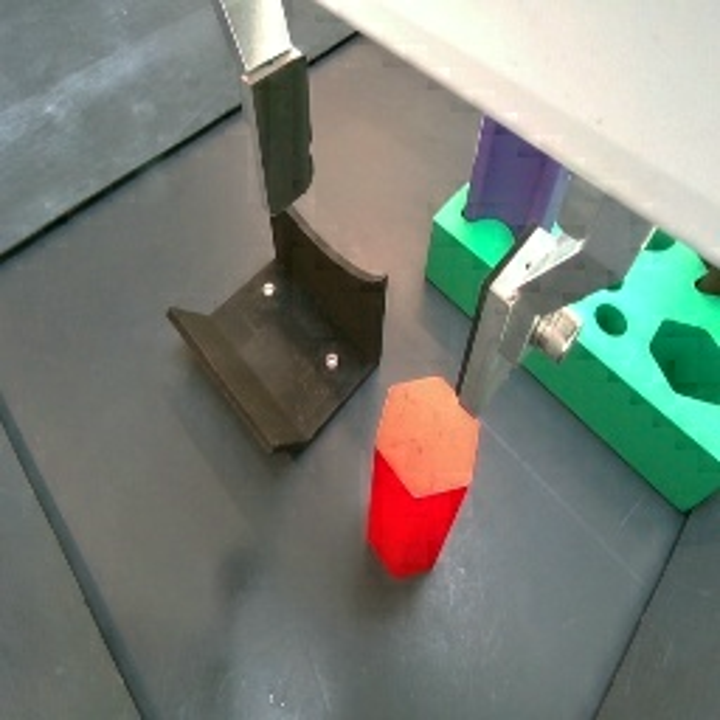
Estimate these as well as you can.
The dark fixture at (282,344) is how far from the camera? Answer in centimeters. 35 cm.
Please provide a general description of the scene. Two metallic gripper fingers extend over a dark grey surface on which a red hexagonal block stands upright. A dark, angled fixture lies nearby, and a green block with shaped openings sits to the right with a purple piece standing at it. A pale, out-of-focus part crosses the upper right corner.
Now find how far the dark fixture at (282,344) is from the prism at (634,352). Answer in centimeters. 25 cm.
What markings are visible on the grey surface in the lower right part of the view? Thin, pale scratch lines are visible on the surface there.
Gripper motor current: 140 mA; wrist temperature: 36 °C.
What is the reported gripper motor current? The reported gripper motor current is 140 mA.
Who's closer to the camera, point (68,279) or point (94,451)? Point (94,451).
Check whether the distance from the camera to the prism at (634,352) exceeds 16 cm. Yes.
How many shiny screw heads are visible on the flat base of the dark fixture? Two shiny screw heads are visible on its base.
